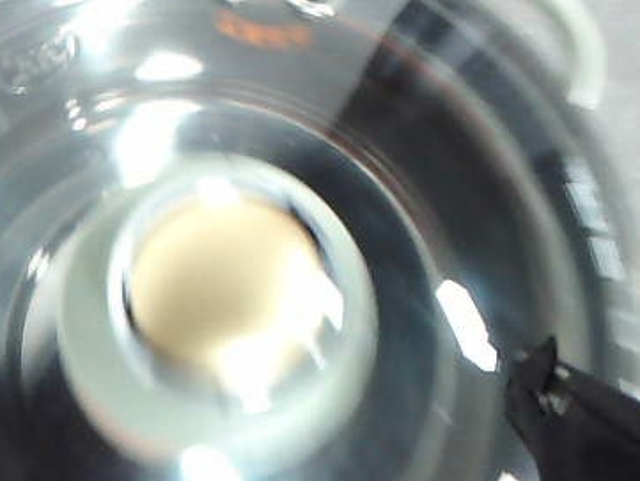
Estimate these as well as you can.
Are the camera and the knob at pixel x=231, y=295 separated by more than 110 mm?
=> yep
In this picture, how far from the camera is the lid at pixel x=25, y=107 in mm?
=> about 253 mm
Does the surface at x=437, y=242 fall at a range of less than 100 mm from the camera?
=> nope
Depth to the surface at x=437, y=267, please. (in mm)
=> about 317 mm
